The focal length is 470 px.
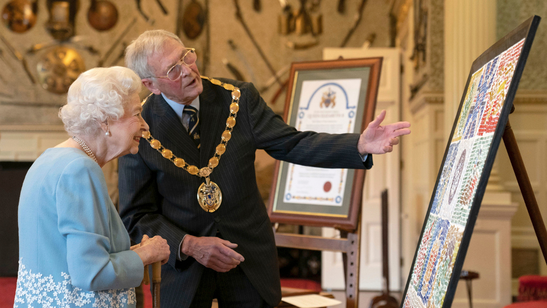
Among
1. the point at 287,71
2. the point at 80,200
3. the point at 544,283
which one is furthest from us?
the point at 287,71

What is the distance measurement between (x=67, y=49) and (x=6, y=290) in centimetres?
397

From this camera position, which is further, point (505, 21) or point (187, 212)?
point (505, 21)

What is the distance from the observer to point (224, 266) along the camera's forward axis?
155 centimetres

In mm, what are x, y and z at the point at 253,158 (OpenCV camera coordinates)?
(-77, 17, 1788)

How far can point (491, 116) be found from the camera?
0.98 m

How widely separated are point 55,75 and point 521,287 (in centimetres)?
630

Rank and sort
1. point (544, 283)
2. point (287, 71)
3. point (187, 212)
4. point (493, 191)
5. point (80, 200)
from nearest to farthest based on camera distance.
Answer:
point (80, 200), point (187, 212), point (544, 283), point (493, 191), point (287, 71)

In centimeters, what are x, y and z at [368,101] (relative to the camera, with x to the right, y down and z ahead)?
(54, -30, 271)

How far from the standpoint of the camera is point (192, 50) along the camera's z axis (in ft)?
5.67

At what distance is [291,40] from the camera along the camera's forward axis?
21.2 ft

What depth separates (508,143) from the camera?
1.20 m

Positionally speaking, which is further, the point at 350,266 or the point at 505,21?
the point at 505,21

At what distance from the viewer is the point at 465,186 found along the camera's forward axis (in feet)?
3.29

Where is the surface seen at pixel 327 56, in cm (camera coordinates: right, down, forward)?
(61, -109, 525)

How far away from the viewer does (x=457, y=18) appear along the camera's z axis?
3658 mm

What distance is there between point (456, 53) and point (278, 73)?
10.1 ft

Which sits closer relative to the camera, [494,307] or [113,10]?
[494,307]

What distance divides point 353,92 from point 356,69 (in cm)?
14

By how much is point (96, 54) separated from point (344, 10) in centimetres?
350

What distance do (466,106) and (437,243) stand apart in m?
0.41

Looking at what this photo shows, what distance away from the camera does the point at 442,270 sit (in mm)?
1008

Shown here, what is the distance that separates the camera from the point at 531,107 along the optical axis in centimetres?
392
